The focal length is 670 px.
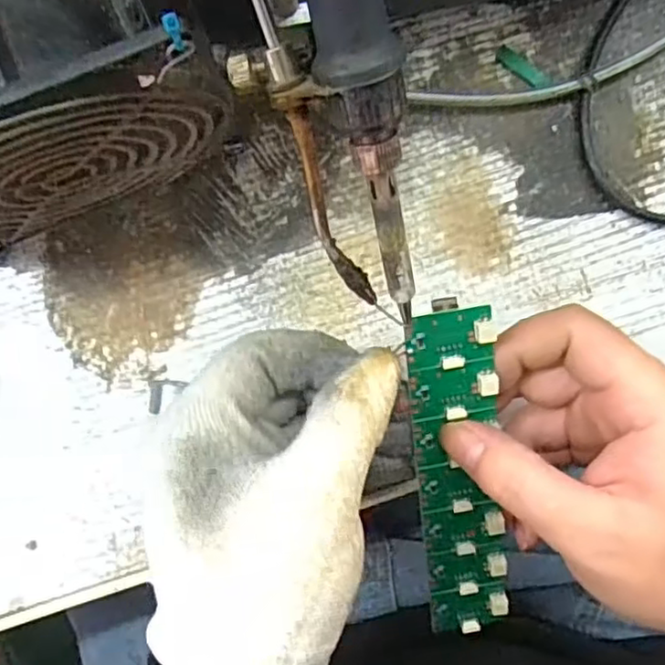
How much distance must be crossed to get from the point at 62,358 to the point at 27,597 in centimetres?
10.2

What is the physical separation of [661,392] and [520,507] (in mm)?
57

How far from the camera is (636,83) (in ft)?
0.947

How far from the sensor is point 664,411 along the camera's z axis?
0.208 m

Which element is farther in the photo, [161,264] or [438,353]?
[161,264]

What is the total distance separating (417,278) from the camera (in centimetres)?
28.8

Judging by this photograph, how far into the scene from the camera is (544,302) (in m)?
0.289

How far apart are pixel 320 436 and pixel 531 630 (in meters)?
0.243

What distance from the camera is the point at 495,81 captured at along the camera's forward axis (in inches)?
11.29

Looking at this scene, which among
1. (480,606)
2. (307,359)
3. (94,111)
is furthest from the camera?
(480,606)

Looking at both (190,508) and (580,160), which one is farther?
(580,160)

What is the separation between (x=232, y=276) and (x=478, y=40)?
14.7cm

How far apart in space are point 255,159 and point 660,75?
0.180 m

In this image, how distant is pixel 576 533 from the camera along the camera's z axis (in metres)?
0.211

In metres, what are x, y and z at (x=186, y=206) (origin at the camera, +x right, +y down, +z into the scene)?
(-0.062, -0.053, 0.283)

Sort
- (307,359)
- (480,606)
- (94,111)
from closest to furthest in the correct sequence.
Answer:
(94,111), (307,359), (480,606)

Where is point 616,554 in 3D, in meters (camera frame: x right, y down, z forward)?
(0.089, 0.069, 0.208)

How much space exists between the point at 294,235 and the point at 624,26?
16.9cm

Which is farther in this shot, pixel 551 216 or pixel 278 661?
pixel 551 216

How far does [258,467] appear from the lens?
19.9 centimetres

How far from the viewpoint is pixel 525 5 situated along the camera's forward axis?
0.940ft

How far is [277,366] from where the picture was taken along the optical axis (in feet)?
0.723

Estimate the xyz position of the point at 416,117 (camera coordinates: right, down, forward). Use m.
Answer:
(0.036, -0.093, 0.286)
